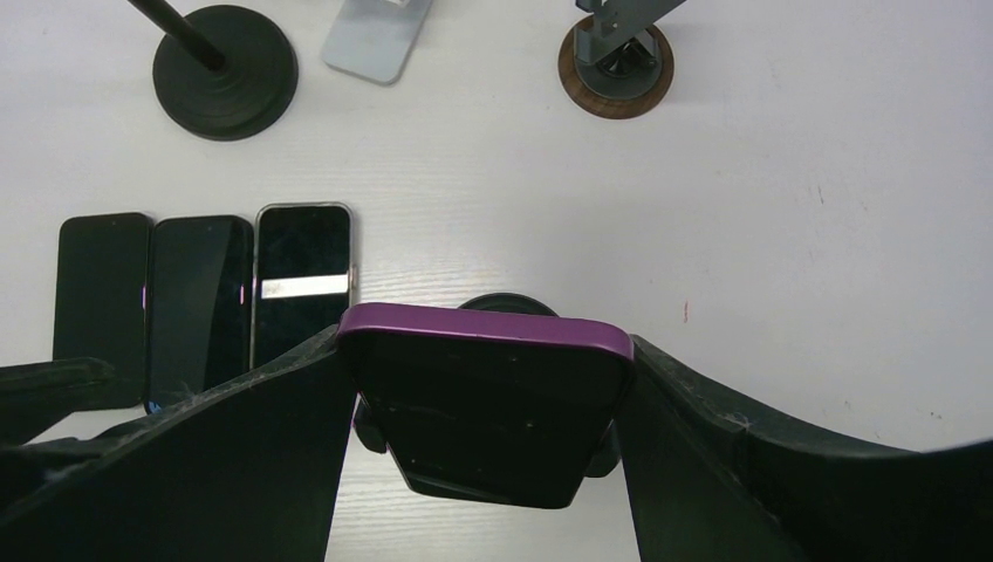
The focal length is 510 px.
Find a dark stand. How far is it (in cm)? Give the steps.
Pixel: (225, 57)
Endpoints: (154, 67), (296, 78)
Apparent size = √((296 − 154)² + (78 − 67)²) = 142 px
Physical size ≈ 11.3 cm
Depth = focal length × physical size / apparent size = 510 × 11.3 / 142 = 40.6 cm
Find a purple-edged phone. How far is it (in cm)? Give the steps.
Pixel: (494, 386)
Endpoints: (363, 395), (611, 418)
Apparent size = √((611 − 363)² + (418 − 395)²) = 249 px
Physical size ≈ 6.7 cm
Depth = focal length × physical size / apparent size = 510 × 6.7 / 249 = 13.7 cm
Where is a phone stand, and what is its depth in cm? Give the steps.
Pixel: (625, 81)
Endpoints: (561, 46), (673, 63)
Apparent size = √((673 − 561)² + (63 − 46)²) = 113 px
Physical size ≈ 9.2 cm
Depth = focal length × physical size / apparent size = 510 × 9.2 / 113 = 41.5 cm
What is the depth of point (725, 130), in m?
0.407
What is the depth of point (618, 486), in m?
0.366
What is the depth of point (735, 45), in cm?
41.8
